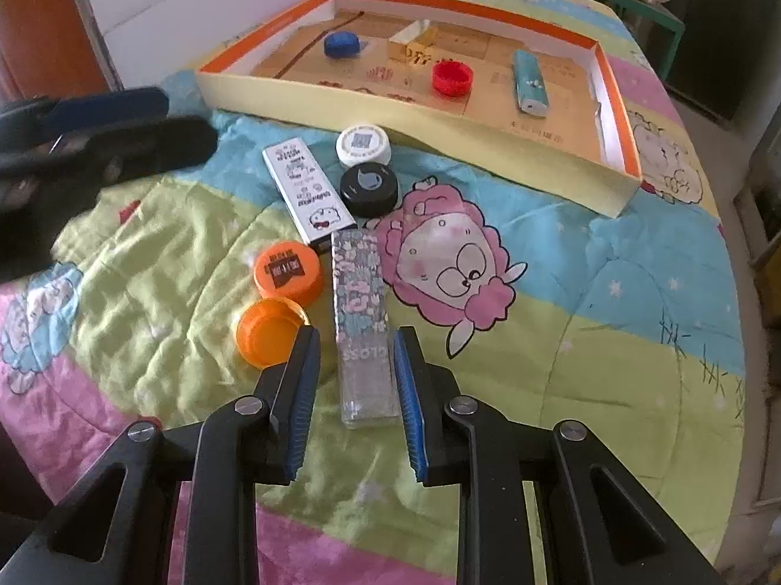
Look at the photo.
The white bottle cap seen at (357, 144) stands 15 millimetres high.
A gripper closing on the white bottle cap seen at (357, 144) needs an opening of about 30 millimetres.
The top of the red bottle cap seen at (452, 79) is 17 millimetres above the work surface.
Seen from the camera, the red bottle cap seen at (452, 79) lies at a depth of 247 millimetres.
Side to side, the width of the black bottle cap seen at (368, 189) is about 29 millimetres.
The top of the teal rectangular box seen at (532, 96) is 19 millimetres above the work surface.
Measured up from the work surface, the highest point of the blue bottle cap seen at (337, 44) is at 21 millimetres.
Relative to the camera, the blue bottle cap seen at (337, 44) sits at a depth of 267 millimetres.
